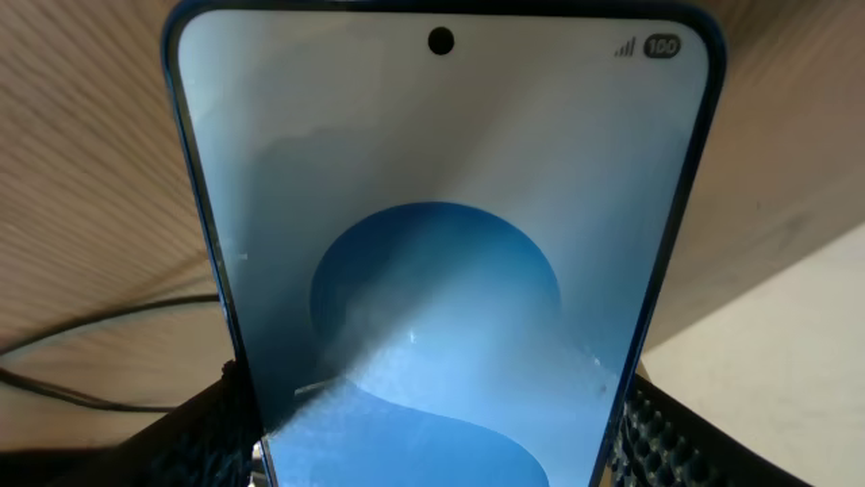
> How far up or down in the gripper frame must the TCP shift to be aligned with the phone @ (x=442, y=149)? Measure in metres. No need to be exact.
Roughly 0.06 meters up.
